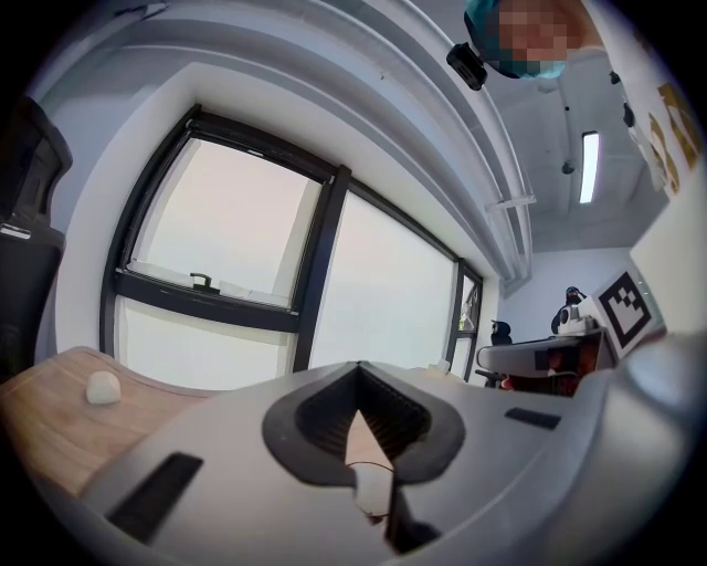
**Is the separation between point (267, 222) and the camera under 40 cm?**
No

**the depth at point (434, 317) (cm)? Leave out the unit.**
139.8

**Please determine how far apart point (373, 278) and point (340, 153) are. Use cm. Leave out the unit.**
72.0

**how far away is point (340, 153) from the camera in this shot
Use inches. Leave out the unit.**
28.3

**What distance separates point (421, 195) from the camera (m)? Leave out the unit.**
0.902

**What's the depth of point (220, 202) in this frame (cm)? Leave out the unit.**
55.5

